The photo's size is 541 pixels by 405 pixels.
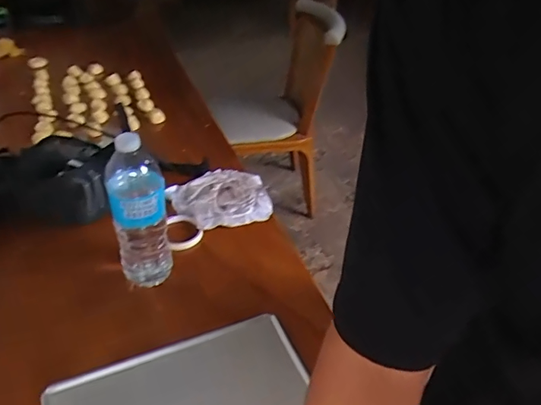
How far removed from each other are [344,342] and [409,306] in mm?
53

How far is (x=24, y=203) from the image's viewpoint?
804 millimetres

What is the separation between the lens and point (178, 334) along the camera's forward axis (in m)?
0.65

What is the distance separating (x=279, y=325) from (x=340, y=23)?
1.21 metres

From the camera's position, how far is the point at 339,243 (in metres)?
2.07

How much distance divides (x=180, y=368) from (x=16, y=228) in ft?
1.37

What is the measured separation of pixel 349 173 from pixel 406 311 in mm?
2198

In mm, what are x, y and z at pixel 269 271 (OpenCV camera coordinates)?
(-2, 116, 765)

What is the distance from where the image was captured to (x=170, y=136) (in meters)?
1.44

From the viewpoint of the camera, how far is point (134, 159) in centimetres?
63.3

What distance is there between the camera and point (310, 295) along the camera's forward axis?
2.372 ft

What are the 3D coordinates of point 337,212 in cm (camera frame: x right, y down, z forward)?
(32.4, 4.9, 223.3)

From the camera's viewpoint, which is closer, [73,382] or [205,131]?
[73,382]

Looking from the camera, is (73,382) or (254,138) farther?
(254,138)

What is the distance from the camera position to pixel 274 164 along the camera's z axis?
2.52 metres

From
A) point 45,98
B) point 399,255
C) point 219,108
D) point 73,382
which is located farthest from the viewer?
point 219,108

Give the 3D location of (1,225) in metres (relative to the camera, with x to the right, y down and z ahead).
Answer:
(-0.486, 0.042, 0.800)

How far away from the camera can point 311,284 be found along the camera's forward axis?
2.413 ft

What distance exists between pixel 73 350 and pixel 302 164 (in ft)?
5.33

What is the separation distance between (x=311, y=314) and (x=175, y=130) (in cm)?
90.7

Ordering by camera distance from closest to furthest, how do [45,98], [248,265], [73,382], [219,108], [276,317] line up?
1. [73,382]
2. [276,317]
3. [248,265]
4. [45,98]
5. [219,108]

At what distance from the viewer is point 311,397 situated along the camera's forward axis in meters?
0.35

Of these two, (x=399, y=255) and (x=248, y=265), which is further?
(x=248, y=265)
